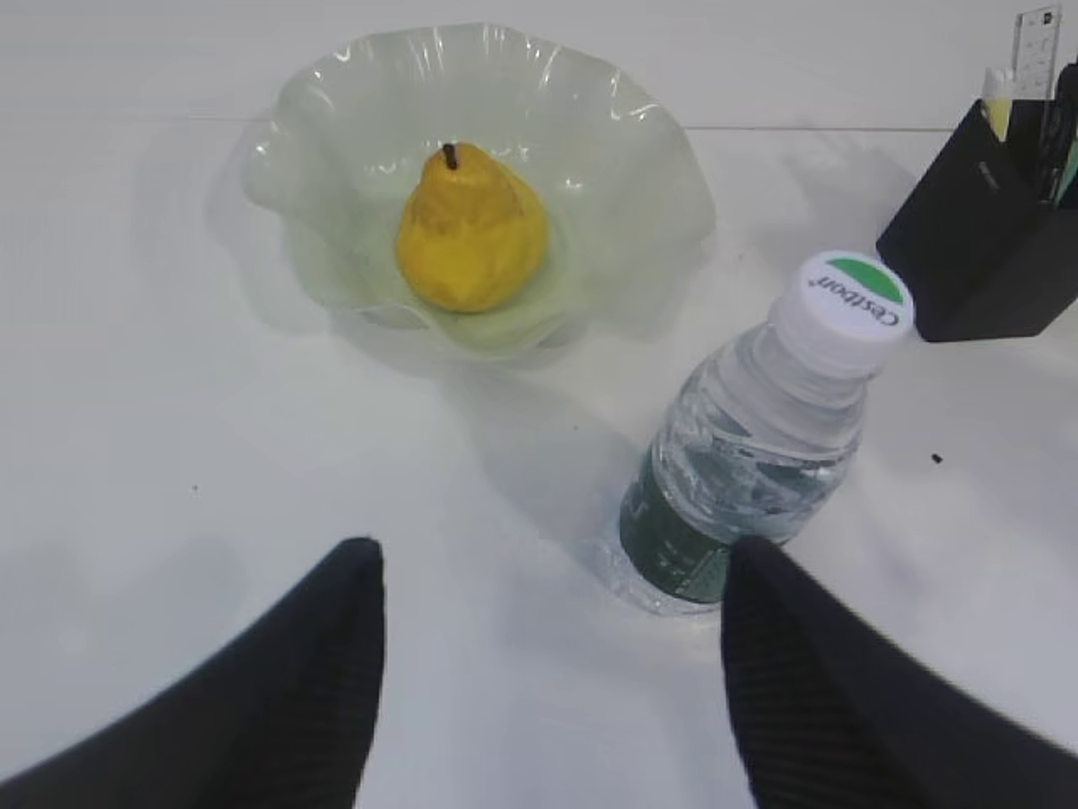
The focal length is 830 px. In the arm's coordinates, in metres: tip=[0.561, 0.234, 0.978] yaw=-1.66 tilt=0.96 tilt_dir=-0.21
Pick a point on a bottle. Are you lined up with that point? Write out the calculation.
Bottle: at (758, 439)
Where the gripper would land if lowered vertically: (442, 804)
Gap right in the image ~ 0.076 m
Gap up in the image ~ 0.083 m
Image right, in the arm's axes = (cos(yaw), sin(yaw)) = (cos(-1.66), sin(-1.66)) = (-0.089, -0.996)
Image up, in the arm's axes = (-sin(yaw), cos(yaw)) = (0.996, -0.089)
Move = gap right * image right + gap up * image up = 0.076 * (-0.089, -0.996) + 0.083 * (0.996, -0.089) = (0.076, -0.083) m
Target = tip + move = (0.561, 0.234) + (0.076, -0.083) = (0.637, 0.151) m
Length of the move = sqrt(0.076**2 + (-0.083)**2) = 0.113 m
Lined up (within 0.02 m)? 0.113 >= 0.02, so no
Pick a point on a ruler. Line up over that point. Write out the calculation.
Ruler: at (1031, 37)
Where the gripper would land if lowered vertically: (442, 804)
Gap right in the image ~ 0.240 m
Gap up in the image ~ 0.314 m
Image right, in the arm's axes = (cos(yaw), sin(yaw)) = (cos(-1.66), sin(-1.66)) = (-0.089, -0.996)
Image up, in the arm's axes = (-sin(yaw), cos(yaw)) = (0.996, -0.089)
Move = gap right * image right + gap up * image up = 0.240 * (-0.089, -0.996) + 0.314 * (0.996, -0.089) = (0.291, -0.267) m
Target = tip + move = (0.561, 0.234) + (0.291, -0.267) = (0.852, -0.033) m
Length of the move = sqrt(0.291**2 + (-0.267)**2) = 0.395 m
Lined up before moving (within 0.02 m)? 0.395 >= 0.02, so no
